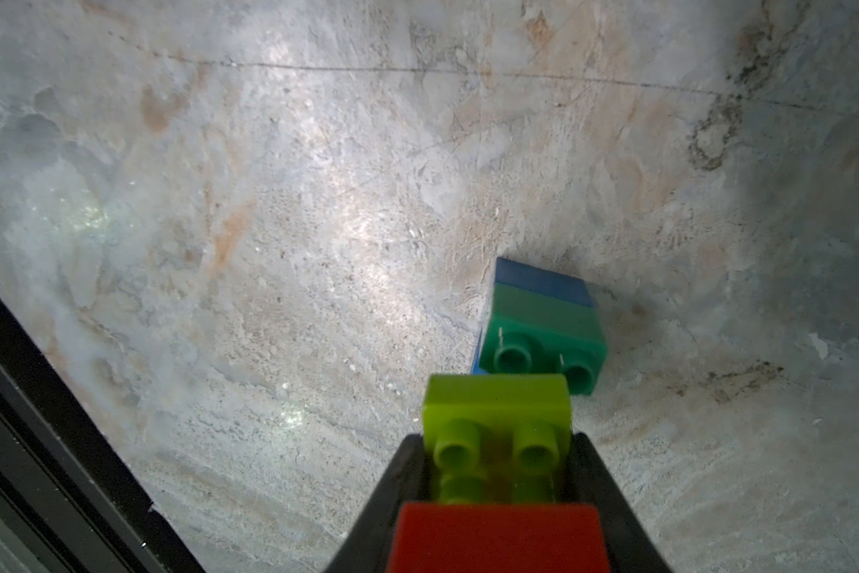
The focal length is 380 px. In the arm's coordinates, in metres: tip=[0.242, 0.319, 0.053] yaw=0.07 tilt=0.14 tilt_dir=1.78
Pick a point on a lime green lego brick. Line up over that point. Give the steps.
Lime green lego brick: at (497, 402)
Going straight down, the gripper lands at: (487, 455)
Offset right in the image ~ 0.003 m
Offset up in the image ~ 0.023 m
Image right, in the arm's axes = (cos(yaw), sin(yaw)) = (cos(0.07), sin(0.07)) = (0.998, 0.070)
Image up, in the arm's axes = (-sin(yaw), cos(yaw)) = (-0.070, 0.998)
Move = offset right * image right + offset up * image up = 0.003 * (0.998, 0.070) + 0.023 * (-0.070, 0.998) = (0.001, 0.023) m
Goal = tip + move = (0.242, 0.319) + (0.001, 0.023) = (0.243, 0.342) m
Distance to move = sqrt(0.001**2 + 0.023**2) = 0.023 m
Lined up before the move (within 0.02 m)? 0.023 >= 0.02, so no
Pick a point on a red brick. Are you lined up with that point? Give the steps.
Red brick: at (497, 543)
Going straight down, the gripper lands at: (487, 455)
Offset right in the image ~ 0.003 m
Offset up in the image ~ 0.022 m, ignoring height (the point only appears below the landing spot because of the viewpoint)
Image right, in the arm's axes = (cos(yaw), sin(yaw)) = (cos(0.07), sin(0.07)) = (0.998, 0.070)
Image up, in the arm's axes = (-sin(yaw), cos(yaw)) = (-0.070, 0.998)
Move = offset right * image right + offset up * image up = 0.003 * (0.998, 0.070) + 0.022 * (-0.070, 0.998) = (0.001, 0.022) m
Goal = tip + move = (0.242, 0.319) + (0.001, 0.022) = (0.243, 0.341) m
Distance to move = sqrt(0.001**2 + 0.022**2) = 0.022 m
Lined up (within 0.02 m)? 0.022 >= 0.02, so no
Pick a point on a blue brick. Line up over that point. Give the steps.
Blue brick: at (544, 280)
Going straight down, the gripper lands at: (487, 455)
Offset right in the image ~ 0.018 m
Offset up in the image ~ 0.025 m
Image right, in the arm's axes = (cos(yaw), sin(yaw)) = (cos(0.07), sin(0.07)) = (0.998, 0.070)
Image up, in the arm's axes = (-sin(yaw), cos(yaw)) = (-0.070, 0.998)
Move = offset right * image right + offset up * image up = 0.018 * (0.998, 0.070) + 0.025 * (-0.070, 0.998) = (0.016, 0.026) m
Goal = tip + move = (0.242, 0.319) + (0.016, 0.026) = (0.258, 0.345) m
Distance to move = sqrt(0.016**2 + 0.026**2) = 0.031 m
Lined up before the move (within 0.02 m)? 0.031 >= 0.02, so no
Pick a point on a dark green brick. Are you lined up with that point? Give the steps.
Dark green brick: at (544, 334)
Going straight down, the gripper lands at: (487, 455)
Offset right in the image ~ 0.016 m
Offset up in the image ~ 0.021 m
Image right, in the arm's axes = (cos(yaw), sin(yaw)) = (cos(0.07), sin(0.07)) = (0.998, 0.070)
Image up, in the arm's axes = (-sin(yaw), cos(yaw)) = (-0.070, 0.998)
Move = offset right * image right + offset up * image up = 0.016 * (0.998, 0.070) + 0.021 * (-0.070, 0.998) = (0.014, 0.022) m
Goal = tip + move = (0.242, 0.319) + (0.014, 0.022) = (0.256, 0.341) m
Distance to move = sqrt(0.014**2 + 0.022**2) = 0.026 m
Lined up (within 0.02 m)? 0.026 >= 0.02, so no
